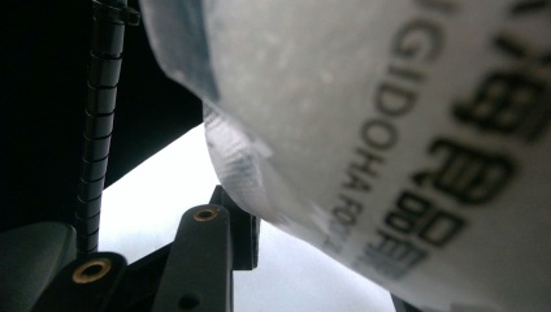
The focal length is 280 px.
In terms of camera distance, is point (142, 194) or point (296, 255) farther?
point (142, 194)

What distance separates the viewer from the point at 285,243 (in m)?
0.241

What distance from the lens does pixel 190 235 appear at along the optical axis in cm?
7.3

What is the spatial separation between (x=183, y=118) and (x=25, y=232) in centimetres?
24.2

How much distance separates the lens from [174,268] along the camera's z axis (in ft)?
0.206

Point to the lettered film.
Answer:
(402, 130)

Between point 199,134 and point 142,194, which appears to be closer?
point 142,194

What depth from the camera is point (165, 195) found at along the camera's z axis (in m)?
0.329

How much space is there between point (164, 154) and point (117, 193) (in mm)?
76

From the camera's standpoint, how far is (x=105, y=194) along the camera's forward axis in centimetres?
36.7

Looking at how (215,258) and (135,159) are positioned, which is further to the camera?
(135,159)

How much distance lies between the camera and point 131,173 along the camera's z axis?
38.2 centimetres

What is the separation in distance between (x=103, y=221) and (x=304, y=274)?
254 mm

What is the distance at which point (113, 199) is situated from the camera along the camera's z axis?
0.355 metres

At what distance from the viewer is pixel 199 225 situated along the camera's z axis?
0.256 feet

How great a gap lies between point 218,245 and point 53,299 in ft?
0.113

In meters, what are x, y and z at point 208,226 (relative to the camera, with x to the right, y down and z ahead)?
(-0.018, 0.020, 0.078)

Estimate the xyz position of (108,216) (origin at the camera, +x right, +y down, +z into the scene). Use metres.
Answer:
(-0.199, 0.073, 0.337)
